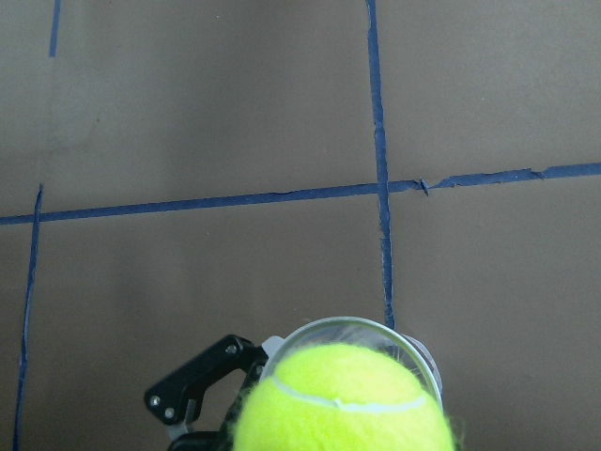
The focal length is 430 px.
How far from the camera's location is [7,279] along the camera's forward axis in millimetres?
502

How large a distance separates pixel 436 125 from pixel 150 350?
0.354m

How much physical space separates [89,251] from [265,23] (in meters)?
0.313

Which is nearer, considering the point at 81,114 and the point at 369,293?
the point at 369,293

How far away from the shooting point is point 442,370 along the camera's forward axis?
363 mm

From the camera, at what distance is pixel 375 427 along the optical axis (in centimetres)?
12.6

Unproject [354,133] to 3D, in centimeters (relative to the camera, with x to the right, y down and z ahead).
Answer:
(5.1, -8.7, 41.9)

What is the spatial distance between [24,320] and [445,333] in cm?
44.9

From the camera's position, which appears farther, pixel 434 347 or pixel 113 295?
pixel 113 295

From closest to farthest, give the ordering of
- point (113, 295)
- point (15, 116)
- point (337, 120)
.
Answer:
point (337, 120) < point (113, 295) < point (15, 116)

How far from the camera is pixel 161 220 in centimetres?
46.1

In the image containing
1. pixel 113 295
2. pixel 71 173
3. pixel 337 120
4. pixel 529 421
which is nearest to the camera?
pixel 529 421

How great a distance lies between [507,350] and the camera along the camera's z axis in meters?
0.353

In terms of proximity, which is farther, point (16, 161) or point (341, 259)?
point (16, 161)

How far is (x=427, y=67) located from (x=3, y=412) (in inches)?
22.59

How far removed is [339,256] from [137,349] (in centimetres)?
22.8

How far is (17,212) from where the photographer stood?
0.516 meters

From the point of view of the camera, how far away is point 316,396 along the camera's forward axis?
0.128 metres

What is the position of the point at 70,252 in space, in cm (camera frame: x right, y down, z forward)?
(-25.8, 3.1, 48.5)

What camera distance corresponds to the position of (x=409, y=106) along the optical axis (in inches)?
16.10

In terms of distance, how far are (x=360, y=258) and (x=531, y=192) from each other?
0.156 metres

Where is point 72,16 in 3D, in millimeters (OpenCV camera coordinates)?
(-289, -262, 546)

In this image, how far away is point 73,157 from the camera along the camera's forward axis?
507 millimetres
